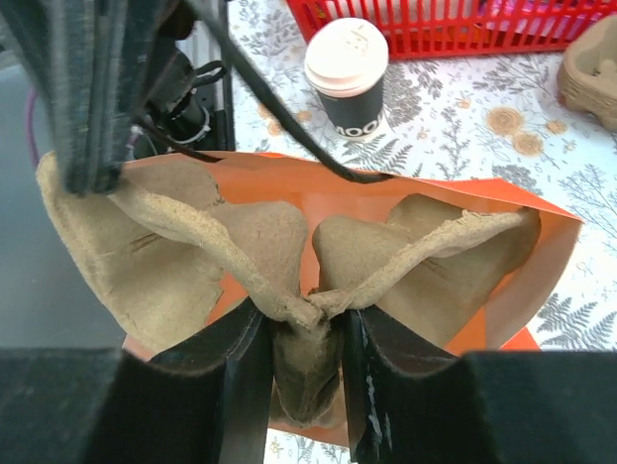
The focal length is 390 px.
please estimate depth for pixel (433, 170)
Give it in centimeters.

45.1 cm.

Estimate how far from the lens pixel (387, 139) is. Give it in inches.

19.0 in.

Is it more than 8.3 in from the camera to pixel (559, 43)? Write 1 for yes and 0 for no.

1

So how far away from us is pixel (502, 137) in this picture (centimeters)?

44.6 cm.

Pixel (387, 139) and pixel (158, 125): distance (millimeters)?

298 mm.

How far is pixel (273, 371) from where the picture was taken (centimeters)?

11.7 cm.

